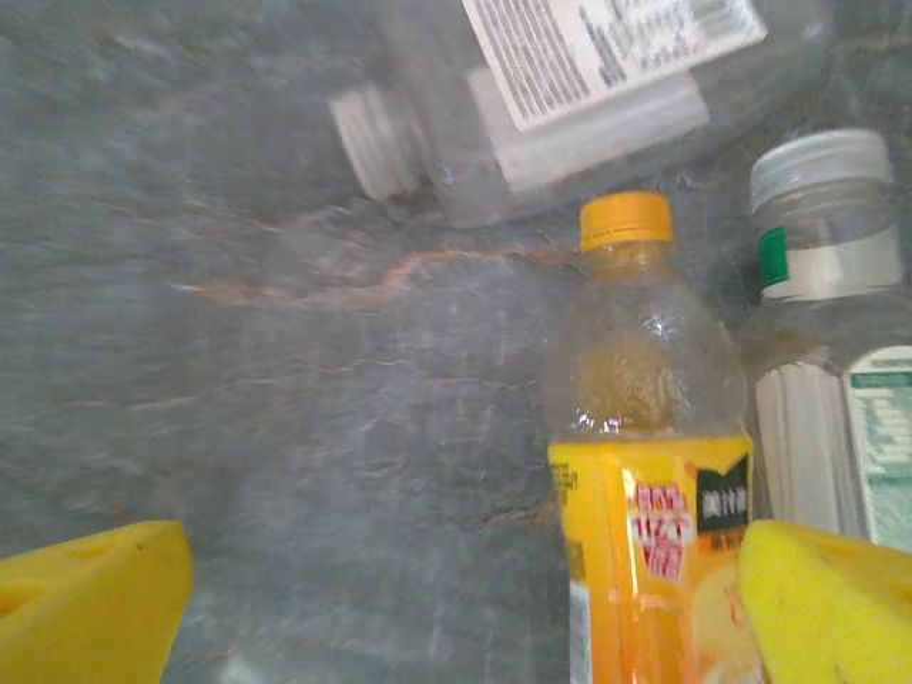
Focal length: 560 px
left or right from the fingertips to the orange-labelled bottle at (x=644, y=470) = Right
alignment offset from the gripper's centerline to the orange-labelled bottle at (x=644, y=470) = Right: 51mm; down: 29mm
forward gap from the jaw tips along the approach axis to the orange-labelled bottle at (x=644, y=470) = 54mm
